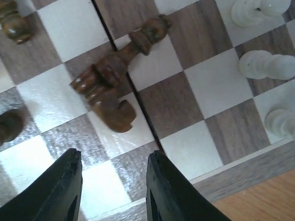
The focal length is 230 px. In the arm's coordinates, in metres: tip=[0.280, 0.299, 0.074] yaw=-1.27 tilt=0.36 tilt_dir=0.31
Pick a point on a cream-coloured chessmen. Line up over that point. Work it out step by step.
Cream-coloured chessmen: pixel (262, 4)
Going straight down, the gripper lands at: (117, 136)
Error right in the picture ≈ 0.064 m
Error up in the picture ≈ 0.063 m
Picture right, in the arm's axes = (cos(yaw), sin(yaw)) = (cos(-1.27), sin(-1.27)) = (0.296, -0.955)
Picture up, in the arm's axes = (-sin(yaw), cos(yaw)) = (0.955, 0.296)
Move = error right × picture right + error up × picture up = 0.064 × (0.296, -0.955) + 0.063 × (0.955, 0.296) = (0.079, -0.042) m
Target = tip + move = (0.280, 0.299) + (0.079, -0.042) = (0.359, 0.257) m
Length of the move = √(0.079² + (-0.042)²) = 0.089 m
Lined up before the move (within 0.02 m)? 0.089 ≥ 0.02, so no
